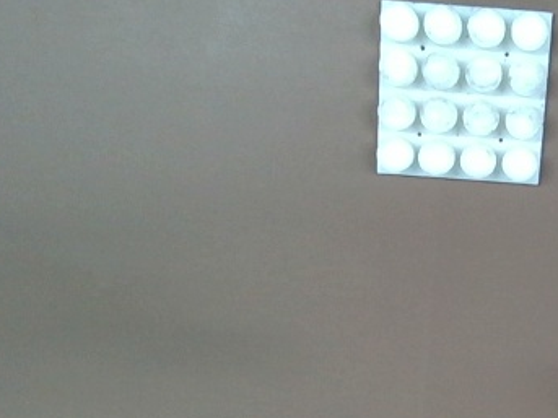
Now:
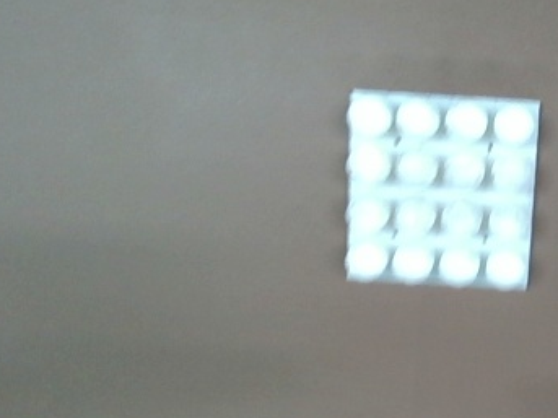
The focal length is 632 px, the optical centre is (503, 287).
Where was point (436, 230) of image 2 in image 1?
[458, 129]
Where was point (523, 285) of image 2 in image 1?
[535, 180]
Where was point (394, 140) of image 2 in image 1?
[421, 46]
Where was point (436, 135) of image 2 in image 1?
[459, 42]
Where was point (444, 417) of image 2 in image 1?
[462, 302]
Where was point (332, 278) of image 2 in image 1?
[363, 172]
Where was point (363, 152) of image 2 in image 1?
[392, 56]
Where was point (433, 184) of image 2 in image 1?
[455, 87]
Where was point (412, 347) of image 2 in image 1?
[434, 237]
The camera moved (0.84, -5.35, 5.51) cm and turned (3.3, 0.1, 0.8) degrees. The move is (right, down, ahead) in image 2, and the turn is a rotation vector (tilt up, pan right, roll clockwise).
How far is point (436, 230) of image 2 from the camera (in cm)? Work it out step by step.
Match in image 1: (458, 129)
Lens distortion: small
Corrected for the turn = (458, 129) rotated by (-3.3, -0.1, -0.8) degrees = (456, 168)
Shift in y = 168 − 230 = -62 px
Pixels from centre = 168 − 287 = -119 px
Depth = (focal length × move down − pixels from centre × move ahead) / shift = (632 × (-5.35) − (-119) × 5.51) / (-62) = (-3381.2 − (-655.69)) / (-62) = -2725.51 / (-62) = 44.0 cm
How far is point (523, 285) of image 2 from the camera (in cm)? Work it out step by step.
Match in image 1: (535, 180)
Lens distortion: small
Corrected for the turn = (535, 180) rotated by (-3.3, -0.1, -0.8) degrees = (532, 217)
Shift in y = 217 − 285 = -68 px
Pixels from centre = 217 − 287 = -70 px
Depth = (focal length × move down − pixels from centre × move ahead) / shift = (632 × (-5.35) − (-70) × 5.51) / (-68) = (-3381.2 − (-385.7)) / (-68) = -2995.5 / (-68) = 44.1 cm
